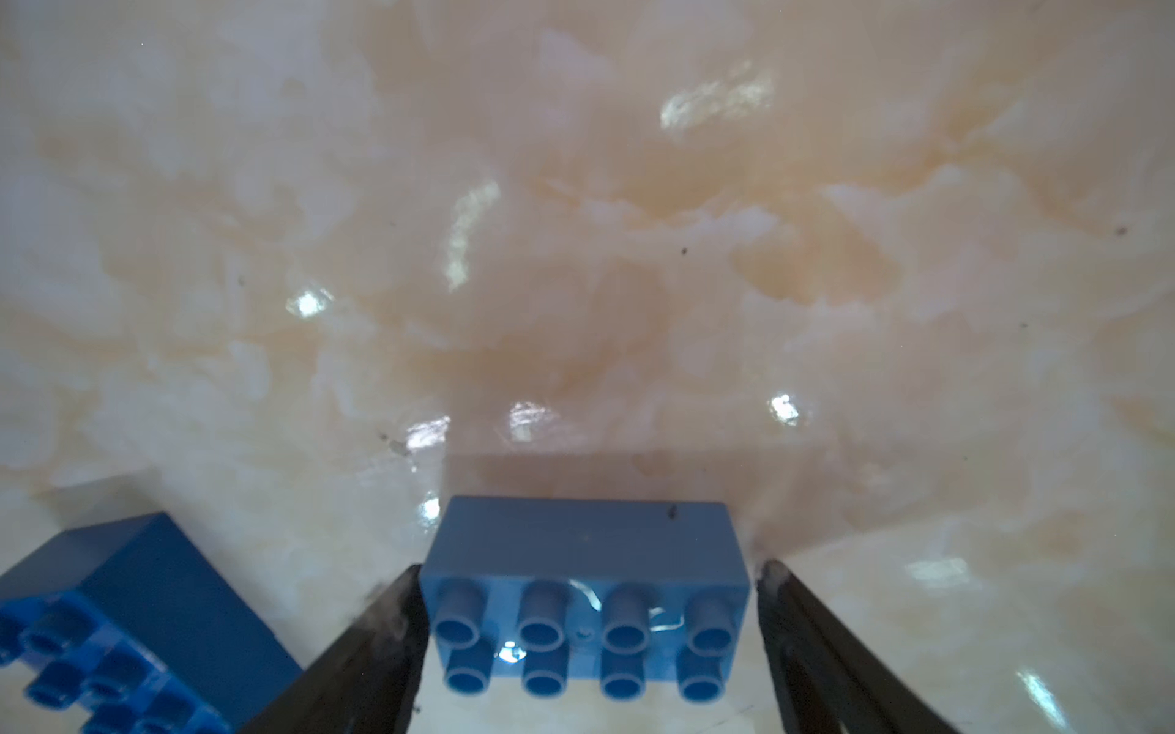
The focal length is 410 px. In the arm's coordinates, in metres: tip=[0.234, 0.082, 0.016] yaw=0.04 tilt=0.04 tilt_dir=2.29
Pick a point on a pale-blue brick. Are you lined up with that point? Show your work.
Pale-blue brick: at (582, 541)
Where the gripper would land: (592, 590)
Error right in the picture ≈ -0.002 m
Error up in the picture ≈ 0.018 m
Picture right, in the arm's axes = (cos(yaw), sin(yaw)) = (cos(0.04), sin(0.04)) = (0.999, 0.040)
Picture up, in the arm's axes = (-sin(yaw), cos(yaw)) = (-0.040, 0.999)
Move = error right × picture right + error up × picture up = -0.002 × (0.999, 0.040) + 0.018 × (-0.040, 0.999) = (-0.003, 0.018) m
Goal = tip + move = (0.234, 0.082) + (-0.003, 0.018) = (0.231, 0.100) m
Distance to move = √((-0.003)² + 0.018²) = 0.018 m
Lined up (within 0.02 m)? 0.018 < 0.02, so yes
